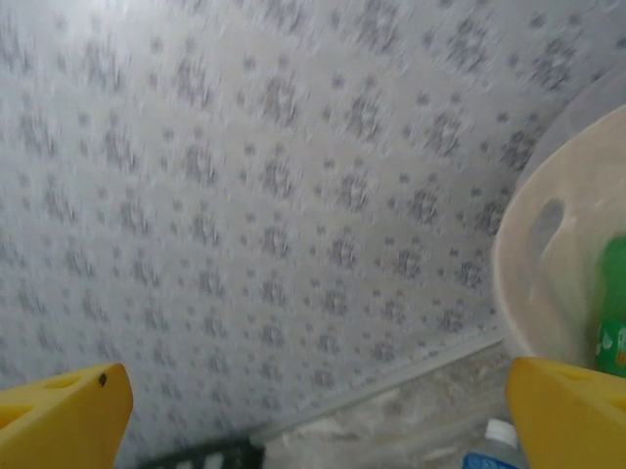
**Which piece, left or right, would the green bottle at (x=609, y=341) land in if the picture were sliced top to bottom at a point between the white-capped bottle at (x=499, y=453) and the green bottle at (x=609, y=341)?
Options: left | right**
right

**To guard the green bottle at (x=609, y=341) against a sideways collision with the white-capped bottle at (x=499, y=453), on which side of the green bottle at (x=609, y=341) should a bumper go, left or right?
Options: right | left**
left

